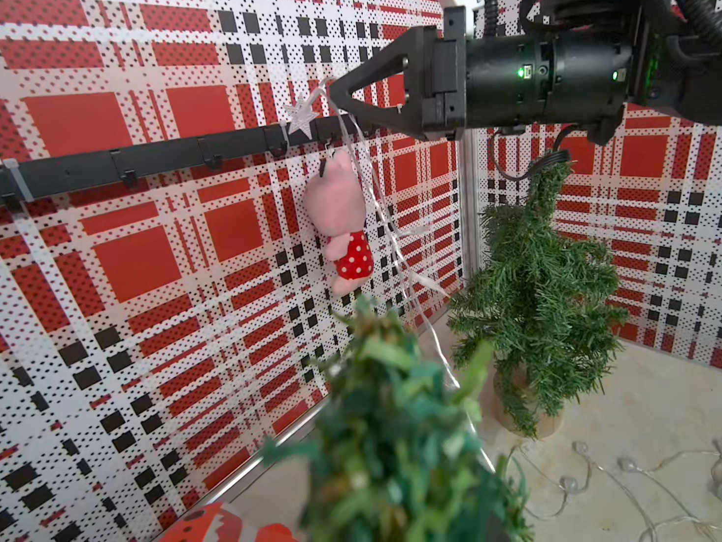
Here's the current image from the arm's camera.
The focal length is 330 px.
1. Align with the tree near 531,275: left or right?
Right.
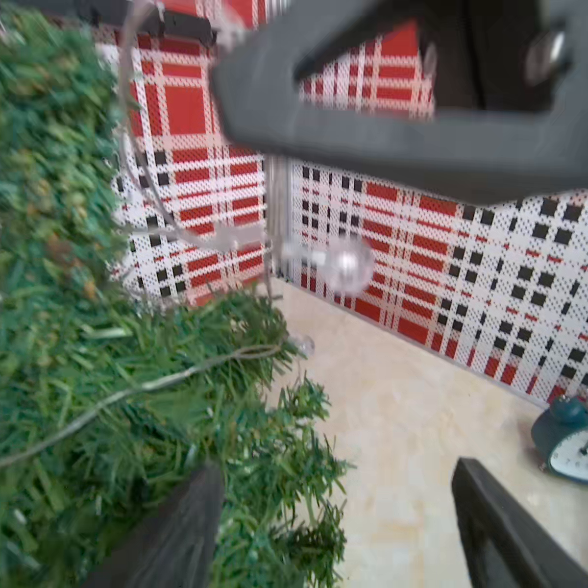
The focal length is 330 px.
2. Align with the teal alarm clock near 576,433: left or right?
Right.
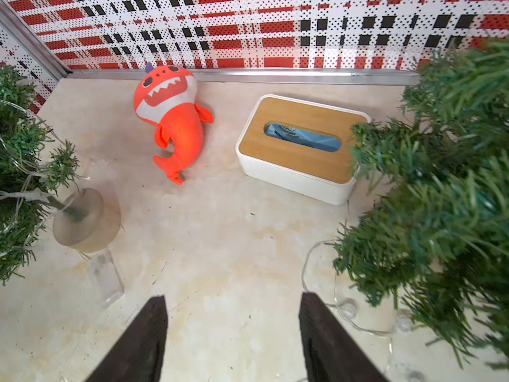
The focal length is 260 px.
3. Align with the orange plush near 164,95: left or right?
Left.
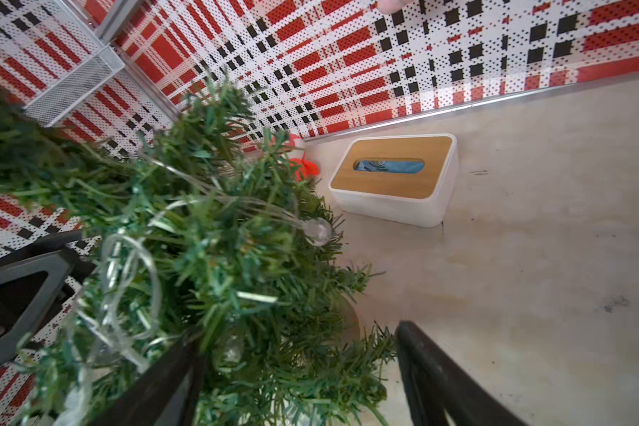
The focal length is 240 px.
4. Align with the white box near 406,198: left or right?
Right.
